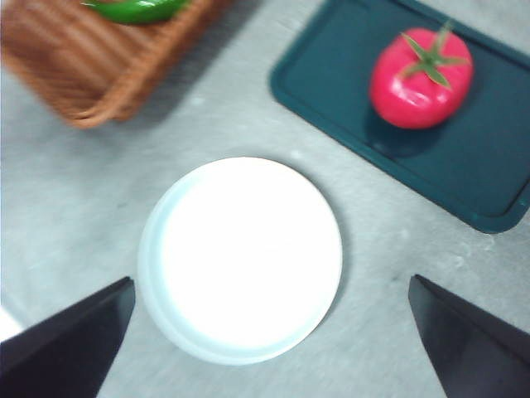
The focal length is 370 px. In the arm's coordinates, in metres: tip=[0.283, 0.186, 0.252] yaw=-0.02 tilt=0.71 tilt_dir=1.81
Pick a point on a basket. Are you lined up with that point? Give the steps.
Basket: at (92, 58)
Where the gripper would land if lowered straight down: (323, 306)
Offset right in the picture ≈ -0.252 m
Offset up in the picture ≈ 0.270 m
Picture right, in the arm's axes = (cos(yaw), sin(yaw)) = (cos(-0.02), sin(-0.02)) = (1.000, -0.020)
Picture up, in the arm's axes = (-sin(yaw), cos(yaw)) = (0.020, 1.000)
Move = offset right × picture right + offset up × picture up = -0.252 × (1.000, -0.020) + 0.270 × (0.020, 1.000) = (-0.247, 0.275) m
Target = tip + move = (0.283, 0.186) + (-0.247, 0.275) = (0.036, 0.461) m
Length of the move = √((-0.247)² + 0.275²) = 0.370 m
Lined up (within 0.02 m)? 0.370 ≥ 0.02, so no
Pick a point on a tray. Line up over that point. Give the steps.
Tray: at (489, 158)
Where the gripper would land if lowered straight down: (323, 306)
Offset right in the picture ≈ 0.149 m
Offset up in the picture ≈ 0.127 m
Picture right, in the arm's axes = (cos(yaw), sin(yaw)) = (cos(-0.02), sin(-0.02)) = (1.000, -0.020)
Picture up, in the arm's axes = (-sin(yaw), cos(yaw)) = (0.020, 1.000)
Move = offset right × picture right + offset up × picture up = 0.149 × (1.000, -0.020) + 0.127 × (0.020, 1.000) = (0.152, 0.124) m
Target = tip + move = (0.283, 0.186) + (0.152, 0.124) = (0.435, 0.310) m
Length of the move = √(0.152² + 0.124²) = 0.196 m
Lined up before moving (within 0.02 m)? 0.196 ≥ 0.02, so no
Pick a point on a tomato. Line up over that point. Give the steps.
Tomato: at (421, 79)
Where the gripper would land if lowered straight down: (323, 306)
Offset right in the picture ≈ 0.086 m
Offset up in the picture ≈ 0.169 m
Picture right, in the arm's axes = (cos(yaw), sin(yaw)) = (cos(-0.02), sin(-0.02)) = (1.000, -0.020)
Picture up, in the arm's axes = (-sin(yaw), cos(yaw)) = (0.020, 1.000)
Move = offset right × picture right + offset up × picture up = 0.086 × (1.000, -0.020) + 0.169 × (0.020, 1.000) = (0.089, 0.167) m
Target = tip + move = (0.283, 0.186) + (0.089, 0.167) = (0.372, 0.353) m
Length of the move = √(0.089² + 0.167²) = 0.189 m
Lined up before moving (within 0.02 m)? 0.189 ≥ 0.02, so no
